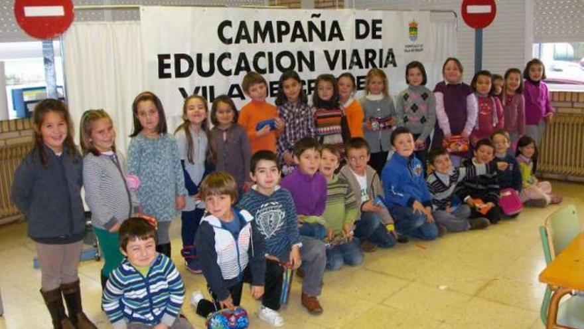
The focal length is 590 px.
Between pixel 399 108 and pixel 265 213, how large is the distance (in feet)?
8.85

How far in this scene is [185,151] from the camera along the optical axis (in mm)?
4223

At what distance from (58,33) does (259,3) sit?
4788mm

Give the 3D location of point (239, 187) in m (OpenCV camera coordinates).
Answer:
(-0.40, 0.18, 4.46)

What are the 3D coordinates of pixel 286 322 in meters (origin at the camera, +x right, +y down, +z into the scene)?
(-0.03, 0.96, 3.57)

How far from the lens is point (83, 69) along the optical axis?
4504 mm

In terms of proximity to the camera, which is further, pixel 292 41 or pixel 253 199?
pixel 292 41

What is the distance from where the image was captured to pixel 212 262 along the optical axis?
3223 millimetres

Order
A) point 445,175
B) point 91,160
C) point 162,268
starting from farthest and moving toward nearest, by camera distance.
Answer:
1. point 445,175
2. point 91,160
3. point 162,268

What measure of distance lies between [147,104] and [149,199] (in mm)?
617

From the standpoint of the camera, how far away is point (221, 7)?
500cm

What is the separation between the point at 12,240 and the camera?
211 inches

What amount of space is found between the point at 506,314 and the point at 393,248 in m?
1.34

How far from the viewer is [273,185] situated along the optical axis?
11.7ft

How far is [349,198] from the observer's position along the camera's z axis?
4.41 m

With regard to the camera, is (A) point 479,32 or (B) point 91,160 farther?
(A) point 479,32

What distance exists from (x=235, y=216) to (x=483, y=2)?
4.30 m

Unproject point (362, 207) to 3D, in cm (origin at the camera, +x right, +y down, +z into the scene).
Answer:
(57, 35, 471)

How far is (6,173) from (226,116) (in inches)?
109

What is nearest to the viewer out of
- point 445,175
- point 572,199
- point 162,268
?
point 162,268

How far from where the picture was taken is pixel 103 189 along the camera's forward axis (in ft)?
11.1

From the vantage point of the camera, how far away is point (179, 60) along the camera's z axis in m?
4.74

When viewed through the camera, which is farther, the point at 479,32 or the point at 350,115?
the point at 479,32
